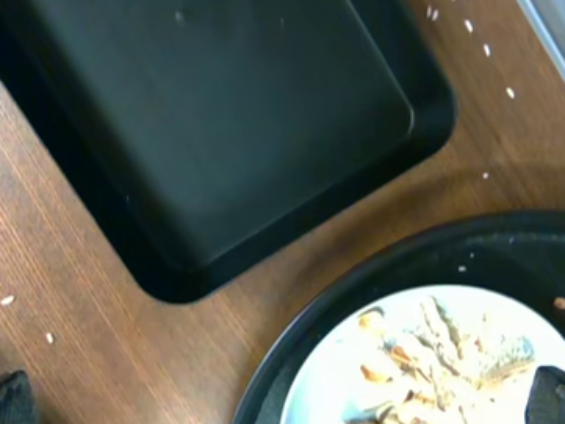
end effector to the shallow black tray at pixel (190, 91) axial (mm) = 217
